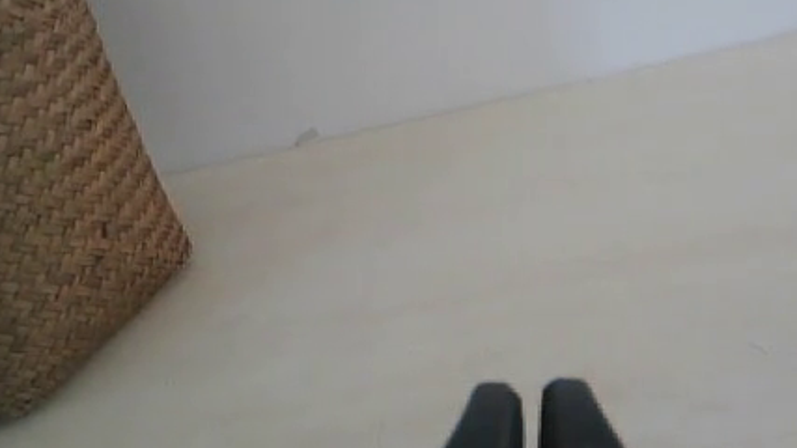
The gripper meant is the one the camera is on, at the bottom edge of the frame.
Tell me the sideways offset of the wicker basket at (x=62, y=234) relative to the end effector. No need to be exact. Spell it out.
Left by two hundred forty-three millimetres.

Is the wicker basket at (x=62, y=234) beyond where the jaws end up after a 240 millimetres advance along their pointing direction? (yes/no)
Yes.

